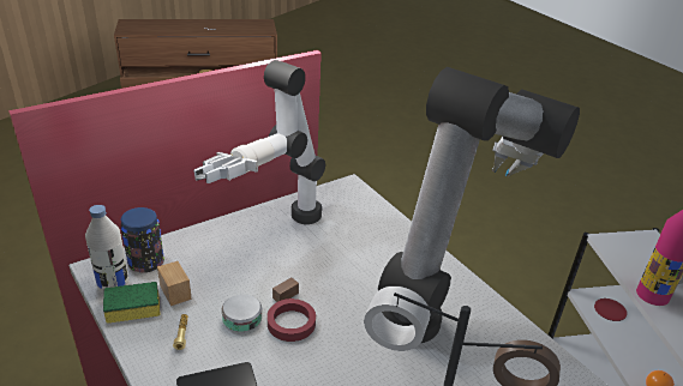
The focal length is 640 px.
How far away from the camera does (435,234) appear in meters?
1.253

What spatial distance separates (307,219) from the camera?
5.455ft

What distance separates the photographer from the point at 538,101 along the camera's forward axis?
4.106 feet

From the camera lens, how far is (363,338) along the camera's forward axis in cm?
135.4

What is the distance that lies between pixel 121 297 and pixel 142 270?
123 mm

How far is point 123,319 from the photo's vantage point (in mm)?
1358

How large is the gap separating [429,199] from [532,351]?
0.363m

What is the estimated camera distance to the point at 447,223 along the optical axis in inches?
49.21

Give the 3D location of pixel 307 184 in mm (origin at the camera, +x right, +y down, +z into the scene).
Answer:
(-83, -22, 1621)

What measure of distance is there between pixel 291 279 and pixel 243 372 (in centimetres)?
26.2

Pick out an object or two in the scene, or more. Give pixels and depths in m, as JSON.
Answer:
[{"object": "can", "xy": [241, 313], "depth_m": 1.350}, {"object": "phone", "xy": [215, 384], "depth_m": 1.227}]

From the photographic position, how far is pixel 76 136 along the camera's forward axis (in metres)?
1.595

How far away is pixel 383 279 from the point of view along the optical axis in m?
1.319

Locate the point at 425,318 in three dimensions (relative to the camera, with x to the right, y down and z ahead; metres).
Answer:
(0.141, 0.211, 1.068)
